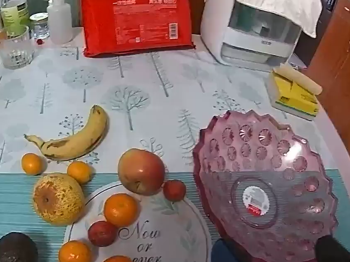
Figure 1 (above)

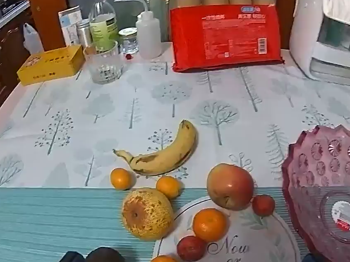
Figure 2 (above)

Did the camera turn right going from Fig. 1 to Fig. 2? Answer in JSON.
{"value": "no"}
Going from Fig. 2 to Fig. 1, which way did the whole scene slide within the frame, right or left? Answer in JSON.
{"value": "left"}
